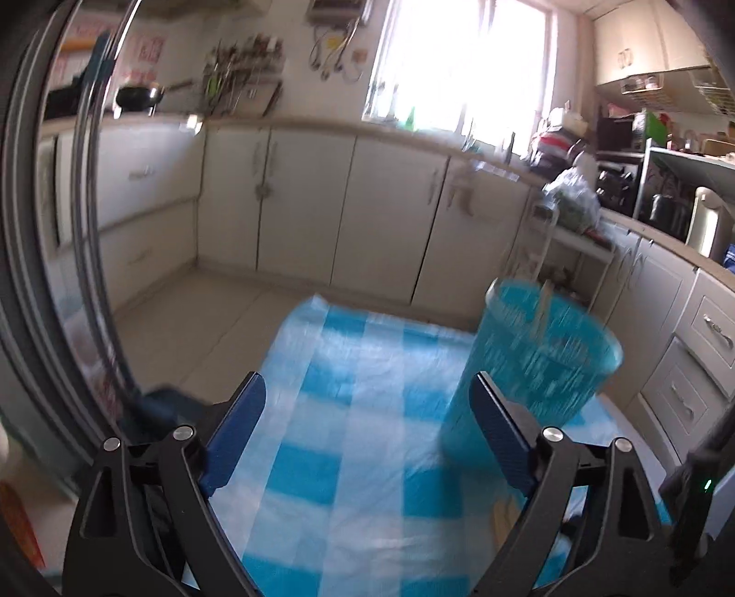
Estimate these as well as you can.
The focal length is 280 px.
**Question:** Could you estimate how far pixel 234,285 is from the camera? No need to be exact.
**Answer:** The z-distance from the camera to pixel 234,285 is 126 cm.

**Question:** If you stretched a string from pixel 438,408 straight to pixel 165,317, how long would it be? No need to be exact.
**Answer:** The distance of pixel 438,408 from pixel 165,317 is about 111 cm.

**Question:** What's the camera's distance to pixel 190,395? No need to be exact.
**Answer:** In this image, the depth of pixel 190,395 is roughly 69 cm.

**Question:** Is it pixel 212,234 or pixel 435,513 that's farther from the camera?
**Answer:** Comparing how far pixel 212,234 and pixel 435,513 are from the camera, the farther is pixel 212,234.

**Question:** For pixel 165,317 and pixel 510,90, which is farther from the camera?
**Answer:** Comparing how far pixel 165,317 and pixel 510,90 are from the camera, the farther is pixel 510,90.

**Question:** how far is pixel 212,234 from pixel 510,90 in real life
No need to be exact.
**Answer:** In the real scene, pixel 510,90 and pixel 212,234 are separated by 194 cm, point to point.

